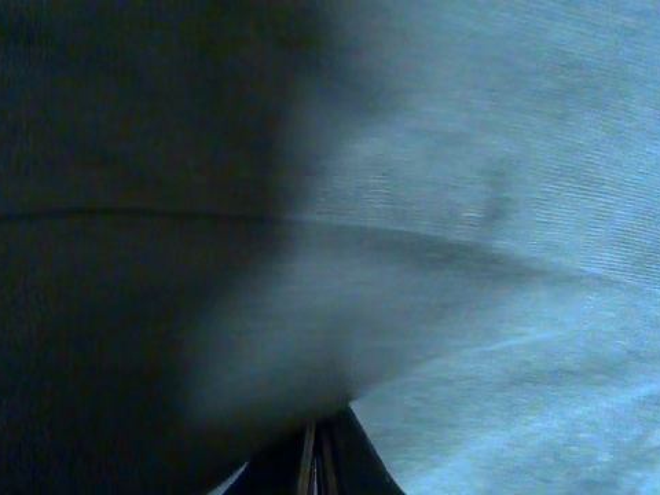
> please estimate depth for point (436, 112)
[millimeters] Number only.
80
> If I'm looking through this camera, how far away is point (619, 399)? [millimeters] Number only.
121
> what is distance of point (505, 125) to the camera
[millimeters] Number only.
85
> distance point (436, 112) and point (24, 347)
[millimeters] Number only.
85
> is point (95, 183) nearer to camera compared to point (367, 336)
Yep.
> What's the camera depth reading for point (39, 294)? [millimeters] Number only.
75
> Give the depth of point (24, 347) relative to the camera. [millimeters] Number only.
78
